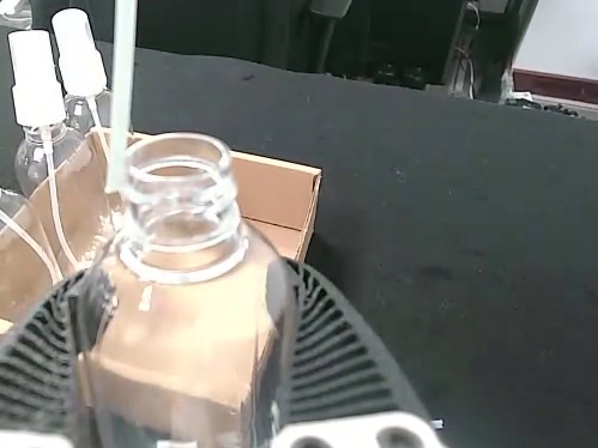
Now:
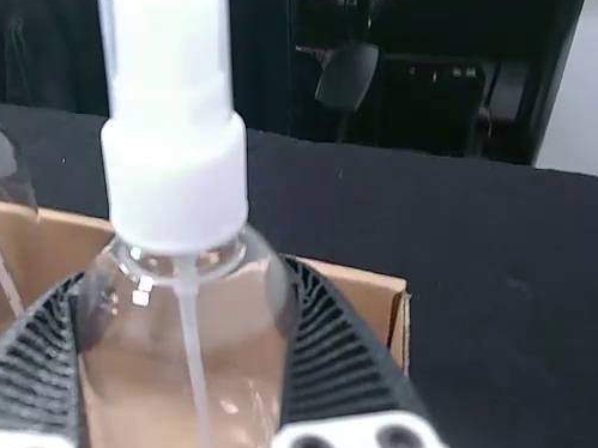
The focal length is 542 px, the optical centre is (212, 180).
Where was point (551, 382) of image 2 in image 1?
[410, 212]
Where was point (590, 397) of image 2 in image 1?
[428, 219]
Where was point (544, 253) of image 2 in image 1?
[427, 145]
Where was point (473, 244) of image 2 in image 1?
[387, 141]
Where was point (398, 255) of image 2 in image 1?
[341, 149]
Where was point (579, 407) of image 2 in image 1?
[421, 223]
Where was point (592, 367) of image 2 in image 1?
[433, 205]
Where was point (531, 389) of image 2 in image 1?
[398, 216]
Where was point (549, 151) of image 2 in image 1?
[531, 43]
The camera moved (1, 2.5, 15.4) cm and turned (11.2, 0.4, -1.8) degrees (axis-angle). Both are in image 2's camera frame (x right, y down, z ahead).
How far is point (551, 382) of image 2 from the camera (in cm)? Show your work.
In image 1: (410, 212)
Lens distortion: small
Corrected for the turn = (410, 212) rotated by (-11.2, -0.4, 1.8) degrees = (409, 327)
Shift in x = 409 - 551 = -142 px
Pixels from centre = 409 - 212 = 197 px
Depth = (focal length · move right - pixels from centre · move ahead) / shift = (542 · 1 - 197 · 15.4) / (-142) = (542 - 3033.8) / (-142) = -2491.8 / (-142) = 17.5 cm
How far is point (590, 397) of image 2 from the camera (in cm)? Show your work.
In image 1: (428, 219)
Lens distortion: small
Corrected for the turn = (428, 219) rotated by (-11.2, -0.4, 1.8) degrees = (428, 335)
Shift in x = 428 - 590 = -162 px
Pixels from centre = 428 - 212 = 216 px
Depth = (focal length · move right - pixels from centre · move ahead) / shift = (542 · 1 - 216 · 15.4) / (-162) = (542 - 3326.4) / (-162) = -2784.4 / (-162) = 17.2 cm
